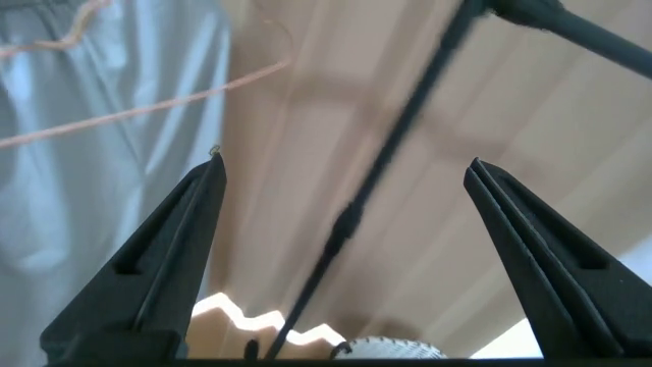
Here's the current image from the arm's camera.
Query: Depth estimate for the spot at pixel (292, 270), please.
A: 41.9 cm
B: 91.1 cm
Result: B: 91.1 cm
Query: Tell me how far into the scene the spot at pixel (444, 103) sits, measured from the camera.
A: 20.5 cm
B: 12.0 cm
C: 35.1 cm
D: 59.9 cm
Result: D: 59.9 cm
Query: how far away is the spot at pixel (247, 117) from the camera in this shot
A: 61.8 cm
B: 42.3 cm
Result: A: 61.8 cm
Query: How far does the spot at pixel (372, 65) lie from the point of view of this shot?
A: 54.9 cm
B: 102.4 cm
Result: A: 54.9 cm
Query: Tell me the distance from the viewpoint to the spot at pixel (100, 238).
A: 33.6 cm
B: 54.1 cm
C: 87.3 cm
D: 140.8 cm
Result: B: 54.1 cm
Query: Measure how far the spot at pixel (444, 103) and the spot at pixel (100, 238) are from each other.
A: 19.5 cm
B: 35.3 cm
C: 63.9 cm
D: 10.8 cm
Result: C: 63.9 cm
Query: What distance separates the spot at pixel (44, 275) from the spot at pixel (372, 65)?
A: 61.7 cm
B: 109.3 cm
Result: A: 61.7 cm
